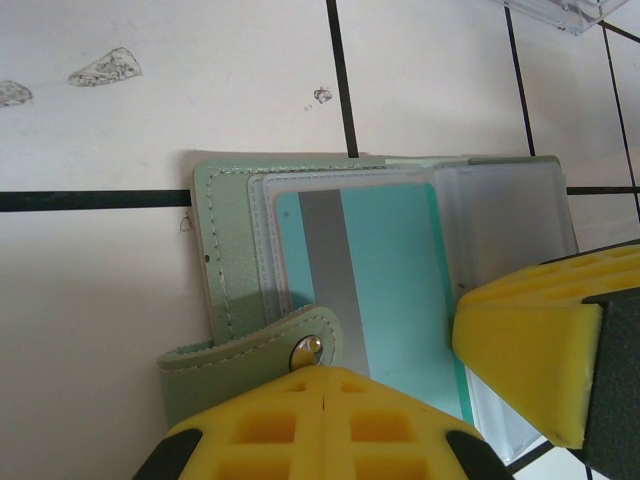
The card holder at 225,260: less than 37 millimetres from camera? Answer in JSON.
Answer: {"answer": false}
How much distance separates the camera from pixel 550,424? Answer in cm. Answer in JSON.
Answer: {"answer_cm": 8.8}
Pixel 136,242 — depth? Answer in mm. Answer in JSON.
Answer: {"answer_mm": 85}
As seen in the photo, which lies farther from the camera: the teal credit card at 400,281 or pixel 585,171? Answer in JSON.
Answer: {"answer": "pixel 585,171"}
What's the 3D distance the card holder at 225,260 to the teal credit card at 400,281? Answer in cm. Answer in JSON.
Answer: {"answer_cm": 5.0}
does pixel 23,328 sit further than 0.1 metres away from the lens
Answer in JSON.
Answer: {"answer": false}
